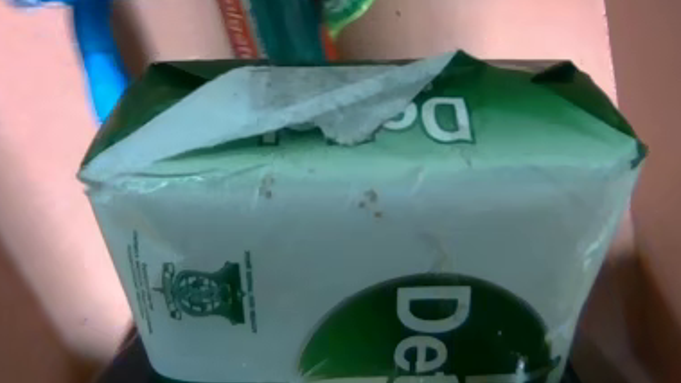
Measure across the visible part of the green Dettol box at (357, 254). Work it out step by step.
Actual size ~ 5.0 cm
Opposite edges: (112, 254), (602, 254)
Size in pixels = 602 - 112 = 490 px
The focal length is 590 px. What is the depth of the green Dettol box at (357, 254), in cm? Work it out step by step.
Depth = focal length * actual size / size in pixels = 590 * 5.0 / 490 = 6.0 cm
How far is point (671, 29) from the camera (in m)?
0.127
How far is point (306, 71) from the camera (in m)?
0.067
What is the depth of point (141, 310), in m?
0.061
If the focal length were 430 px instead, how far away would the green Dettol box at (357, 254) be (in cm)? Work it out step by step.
Depth = focal length * actual size / size in pixels = 430 * 5.0 / 490 = 4.4 cm
